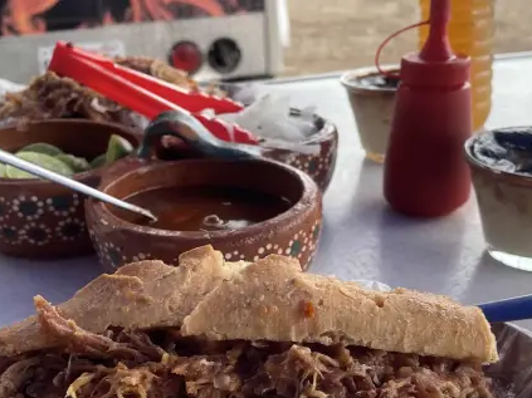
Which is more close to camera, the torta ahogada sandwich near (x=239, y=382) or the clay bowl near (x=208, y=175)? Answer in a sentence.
From the camera's viewpoint, the closer of the torta ahogada sandwich near (x=239, y=382) and the clay bowl near (x=208, y=175) is the torta ahogada sandwich.
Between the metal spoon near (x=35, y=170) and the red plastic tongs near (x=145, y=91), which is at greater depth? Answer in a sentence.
In this photo, of the metal spoon near (x=35, y=170) and the red plastic tongs near (x=145, y=91), the more distant one is the red plastic tongs.
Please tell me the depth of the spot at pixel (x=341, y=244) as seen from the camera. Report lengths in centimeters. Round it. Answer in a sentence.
Seen from the camera, the spot at pixel (x=341, y=244) lies at a depth of 65 centimeters.
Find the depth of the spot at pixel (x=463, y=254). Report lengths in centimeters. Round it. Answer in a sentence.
From the lens, the spot at pixel (x=463, y=254) is about 64 centimeters away.
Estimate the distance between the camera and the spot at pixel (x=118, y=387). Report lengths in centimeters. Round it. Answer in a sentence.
In camera coordinates, the spot at pixel (x=118, y=387) has a depth of 42 centimeters.
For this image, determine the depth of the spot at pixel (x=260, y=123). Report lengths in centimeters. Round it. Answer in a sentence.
The distance between the lens and the spot at pixel (x=260, y=123) is 69 centimeters.
